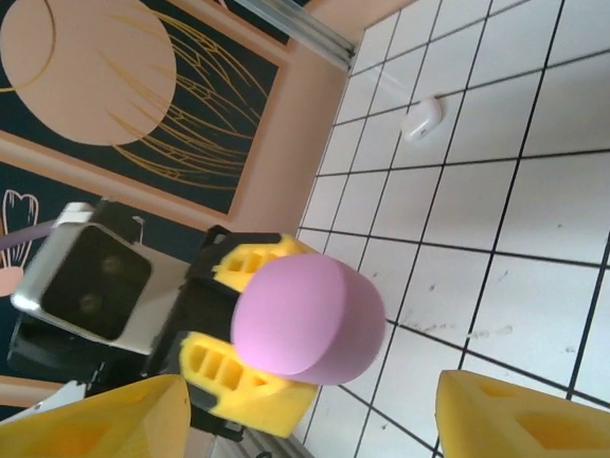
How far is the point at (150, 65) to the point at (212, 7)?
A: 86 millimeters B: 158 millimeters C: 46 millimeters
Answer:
B
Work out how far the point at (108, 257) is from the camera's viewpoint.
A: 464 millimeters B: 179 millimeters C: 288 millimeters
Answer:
B
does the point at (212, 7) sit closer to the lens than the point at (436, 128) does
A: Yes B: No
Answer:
B
